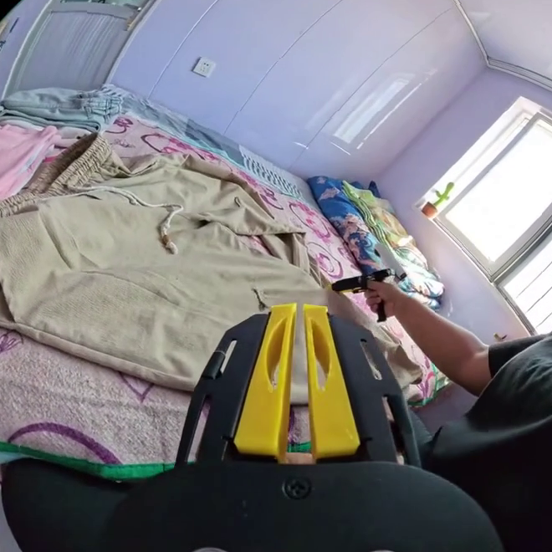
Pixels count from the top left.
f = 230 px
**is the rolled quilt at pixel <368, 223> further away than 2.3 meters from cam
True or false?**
False

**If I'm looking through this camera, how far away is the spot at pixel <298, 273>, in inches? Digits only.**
22.2

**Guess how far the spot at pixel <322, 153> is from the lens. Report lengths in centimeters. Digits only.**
161.2

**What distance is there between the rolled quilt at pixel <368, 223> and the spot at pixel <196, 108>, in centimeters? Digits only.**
122.2

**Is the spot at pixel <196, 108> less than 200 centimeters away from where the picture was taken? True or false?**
True

